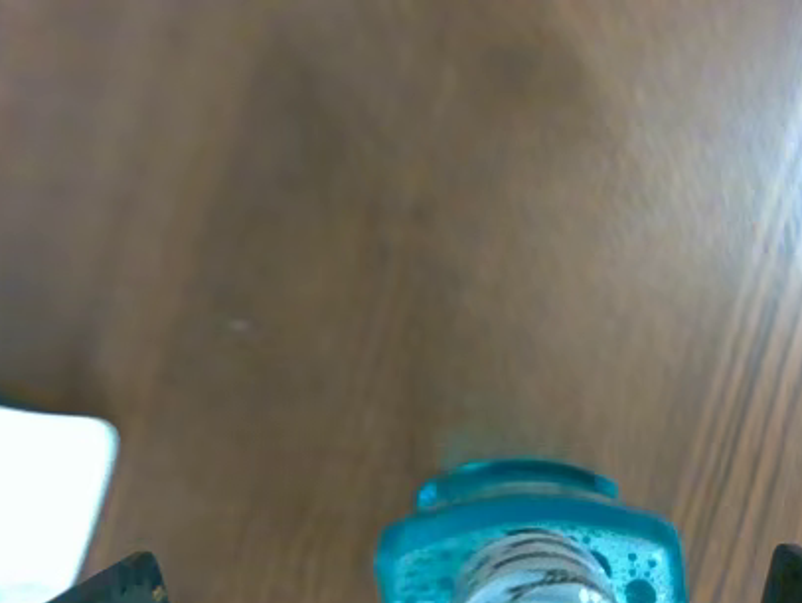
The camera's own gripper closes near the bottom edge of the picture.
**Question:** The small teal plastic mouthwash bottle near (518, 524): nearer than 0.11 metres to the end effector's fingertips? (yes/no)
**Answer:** Yes.

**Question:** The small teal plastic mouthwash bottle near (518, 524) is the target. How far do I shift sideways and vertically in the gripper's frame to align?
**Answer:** Right by 0.012 metres, down by 0.026 metres.

